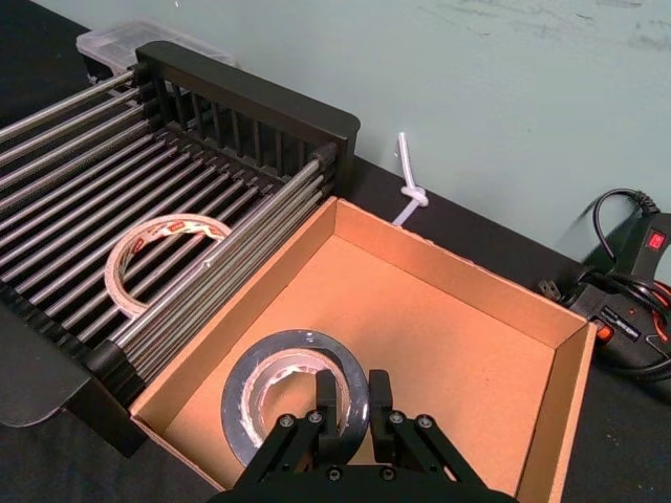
How far is point 464,141 from where the picture was taken?
=> 35.0 cm
From the camera, how far is point 601,447?
=> 24.9 cm
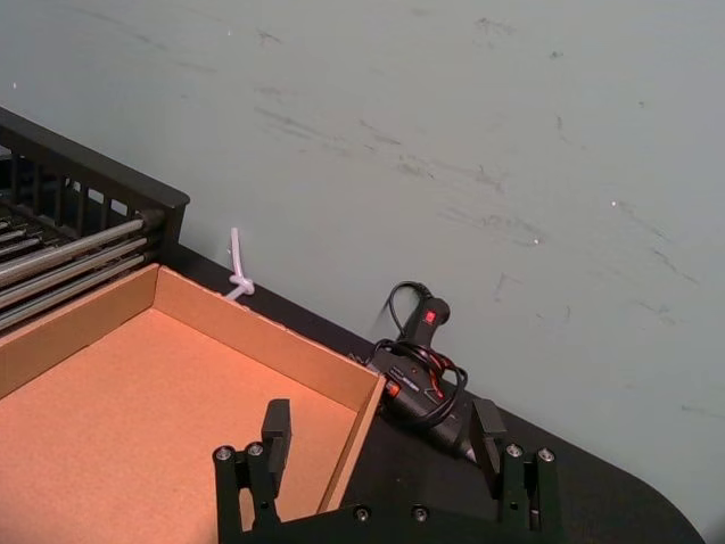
How far is point 545,200 from where the picture was taken?
=> 35.5 cm
From the camera, how far is point 77,209?
=> 40.6 cm
